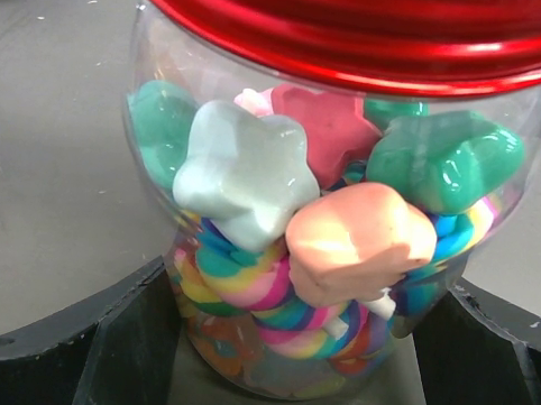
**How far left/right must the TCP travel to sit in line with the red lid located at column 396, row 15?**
right 1.1 cm

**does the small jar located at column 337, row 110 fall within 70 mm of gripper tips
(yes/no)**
no

